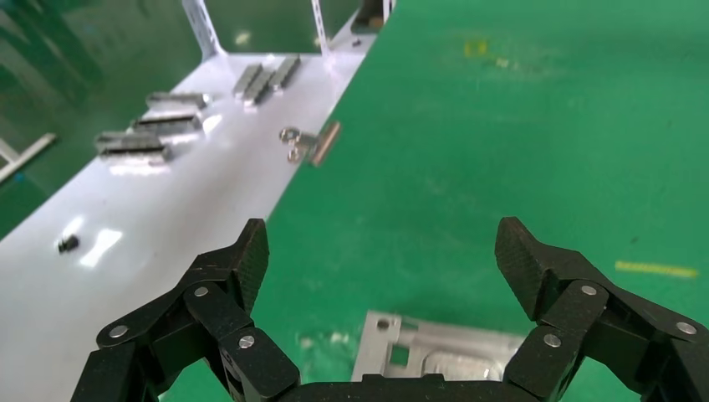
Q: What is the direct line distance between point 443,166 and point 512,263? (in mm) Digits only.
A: 242
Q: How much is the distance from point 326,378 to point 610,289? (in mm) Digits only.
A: 194
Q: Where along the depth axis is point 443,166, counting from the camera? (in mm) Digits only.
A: 373
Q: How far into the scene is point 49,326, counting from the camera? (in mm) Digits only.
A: 446
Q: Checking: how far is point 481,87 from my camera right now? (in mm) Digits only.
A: 459
